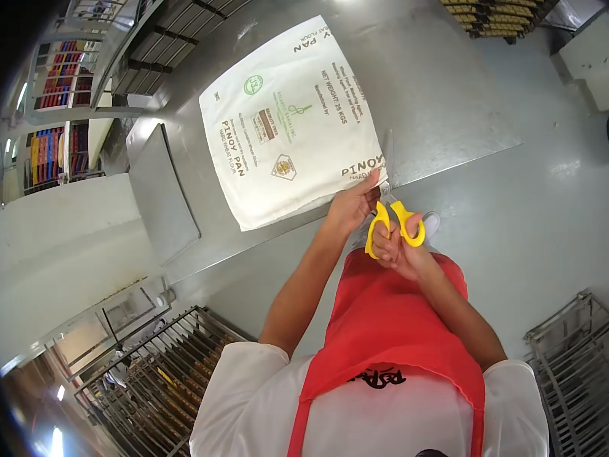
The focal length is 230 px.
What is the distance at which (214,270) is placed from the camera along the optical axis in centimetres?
200.1

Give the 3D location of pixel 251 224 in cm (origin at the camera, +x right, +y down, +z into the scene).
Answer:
(-13.2, -1.0, 57.4)

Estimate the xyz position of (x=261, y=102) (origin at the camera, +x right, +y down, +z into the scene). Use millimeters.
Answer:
(-116, -310, 514)

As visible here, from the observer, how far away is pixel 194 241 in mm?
735

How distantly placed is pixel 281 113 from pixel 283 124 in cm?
2.8

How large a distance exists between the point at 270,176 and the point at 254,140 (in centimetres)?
10.5

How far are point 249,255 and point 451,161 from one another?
4.720 feet

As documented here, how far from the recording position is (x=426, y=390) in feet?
0.571

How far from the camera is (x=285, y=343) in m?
0.393

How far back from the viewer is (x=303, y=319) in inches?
16.13

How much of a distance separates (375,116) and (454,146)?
0.568ft

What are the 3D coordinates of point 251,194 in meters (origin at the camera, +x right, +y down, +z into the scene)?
(-0.135, -0.085, 0.578)

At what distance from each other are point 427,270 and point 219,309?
248.0cm

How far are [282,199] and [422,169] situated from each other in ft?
1.037

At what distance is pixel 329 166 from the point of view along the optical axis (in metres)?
0.481

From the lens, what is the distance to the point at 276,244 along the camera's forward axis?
1.450m

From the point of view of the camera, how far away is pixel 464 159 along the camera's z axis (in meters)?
0.374

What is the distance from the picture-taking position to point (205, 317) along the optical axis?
2387 mm

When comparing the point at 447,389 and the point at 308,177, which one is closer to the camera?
the point at 447,389
